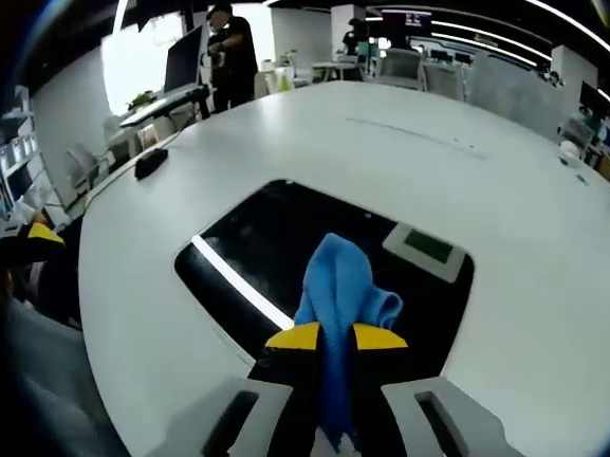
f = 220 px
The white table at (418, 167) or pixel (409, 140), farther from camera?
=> pixel (409, 140)
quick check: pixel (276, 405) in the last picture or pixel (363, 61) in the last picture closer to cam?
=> pixel (276, 405) in the last picture
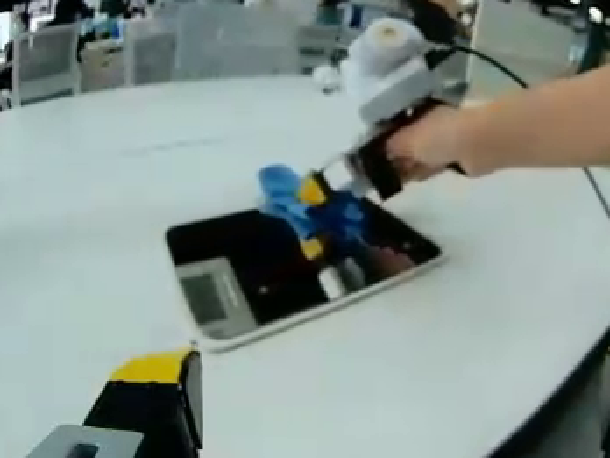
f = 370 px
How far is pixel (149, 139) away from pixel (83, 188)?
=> 7.6 in
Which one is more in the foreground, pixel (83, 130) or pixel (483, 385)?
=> pixel (483, 385)
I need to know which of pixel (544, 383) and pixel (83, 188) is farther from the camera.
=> pixel (83, 188)
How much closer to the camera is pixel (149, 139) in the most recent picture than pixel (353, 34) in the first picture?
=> 85.8 in
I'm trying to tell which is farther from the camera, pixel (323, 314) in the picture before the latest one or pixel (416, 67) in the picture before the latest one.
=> pixel (416, 67) in the picture before the latest one
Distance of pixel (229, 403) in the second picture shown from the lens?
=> 8.1 in
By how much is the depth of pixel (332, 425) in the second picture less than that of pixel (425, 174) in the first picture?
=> 2.1 in
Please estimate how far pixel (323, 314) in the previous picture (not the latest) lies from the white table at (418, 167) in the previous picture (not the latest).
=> 9.5 in
